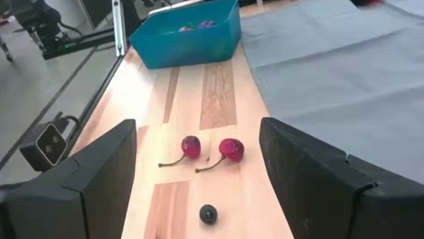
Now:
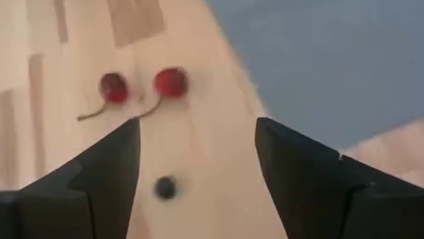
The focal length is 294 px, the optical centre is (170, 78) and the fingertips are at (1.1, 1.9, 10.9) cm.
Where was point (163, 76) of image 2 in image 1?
[224, 142]
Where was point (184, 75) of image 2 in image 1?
[241, 147]
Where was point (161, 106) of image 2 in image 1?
[220, 163]
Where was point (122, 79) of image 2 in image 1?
[197, 141]
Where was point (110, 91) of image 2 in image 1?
[187, 148]
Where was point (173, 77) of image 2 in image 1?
[232, 144]
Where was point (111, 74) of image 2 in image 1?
[190, 136]
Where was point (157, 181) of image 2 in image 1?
[202, 207]
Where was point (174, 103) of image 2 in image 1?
[230, 165]
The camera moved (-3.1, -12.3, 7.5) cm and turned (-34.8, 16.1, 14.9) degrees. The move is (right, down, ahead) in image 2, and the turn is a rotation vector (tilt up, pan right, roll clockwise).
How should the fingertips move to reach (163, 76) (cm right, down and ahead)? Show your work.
Match in image 1: (224, 142)
Lens distortion: small
Corrected for the turn = (224, 142) rotated by (34.8, -16.1, -14.9) degrees = (130, -49)
Parallax in y = -49 - 76 = -125 px
Pixels from centre = -49 - 78 = -127 px
Depth = (focal length × move down - pixels from centre × move ahead) / parallax = (294 × (-12.3) - (-127) × 7.5) / (-125) = (-3616.2 - (-952.5)) / (-125) = -2663.7 / (-125) = 21.3 cm
Right of the camera = (x - centre x) × depth / focal length = (163 - 170) × 21.3 / 294 = -0.5 cm
Down from the camera = (y - centre y) × depth / focal length = (76 - 78) × 21.3 / 294 = -0.1 cm
From the fingertips = (right, down, depth) - fingertips = (-0.5, -0.1, 21.3) - (1.1, 1.9, 10.9) = (-1.6, -2.0, 10.4) cm
Is that point where the fingertips would close? no
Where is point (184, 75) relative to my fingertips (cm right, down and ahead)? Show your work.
Match in image 1: (241, 147)
Lens distortion: small
Corrected for the turn = (241, 147) rotated by (34.8, -16.1, -14.9) degrees = (148, -47)
Parallax in y = -47 - 75 = -122 px
Pixels from centre = -47 - 78 = -125 px
Depth = (focal length × move down - pixels from centre × move ahead) / parallax = (294 × (-12.3) - (-125) × 7.5) / (-122) = (-3616.2 - (-937.5)) / (-122) = -2678.7 / (-122) = 22.0 cm
Right of the camera = (x - centre x) × depth / focal length = (184 - 170) × 22.0 / 294 = 1.0 cm
Down from the camera = (y - centre y) × depth / focal length = (75 - 78) × 22.0 / 294 = -0.2 cm
From the fingertips = (right, down, depth) - fingertips = (1.0, -0.2, 22.0) - (1.1, 1.9, 10.9) = (-0.1, -2.1, 11.1) cm
Is that point where the fingertips would close? no
